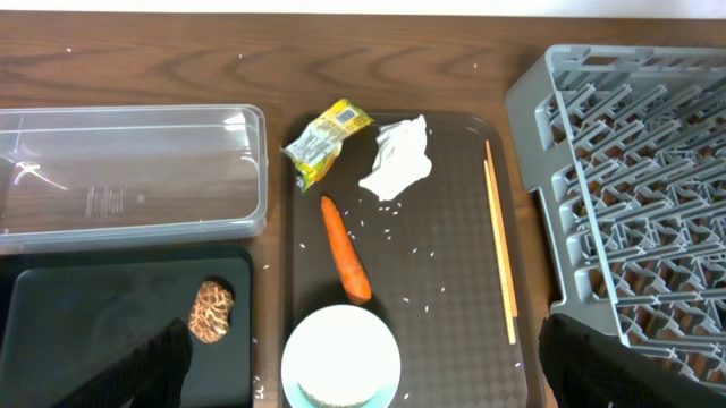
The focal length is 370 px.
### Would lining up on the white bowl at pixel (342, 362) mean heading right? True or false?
false

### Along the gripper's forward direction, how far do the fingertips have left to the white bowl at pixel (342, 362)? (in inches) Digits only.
8.3

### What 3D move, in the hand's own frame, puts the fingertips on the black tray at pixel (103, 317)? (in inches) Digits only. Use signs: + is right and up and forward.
-11.2, -8.4, 9.0

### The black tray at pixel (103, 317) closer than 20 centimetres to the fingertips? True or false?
false

